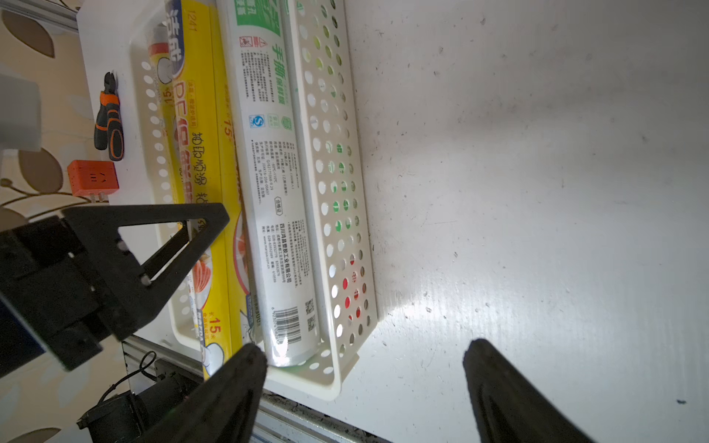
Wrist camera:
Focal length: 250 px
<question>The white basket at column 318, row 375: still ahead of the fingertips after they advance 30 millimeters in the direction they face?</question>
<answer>yes</answer>
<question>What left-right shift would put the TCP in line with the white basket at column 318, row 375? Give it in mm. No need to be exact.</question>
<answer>Best guess: 30 millimeters to the left.</answer>
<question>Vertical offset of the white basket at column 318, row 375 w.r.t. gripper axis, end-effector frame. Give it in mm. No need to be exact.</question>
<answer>Just 102 millimeters down.</answer>
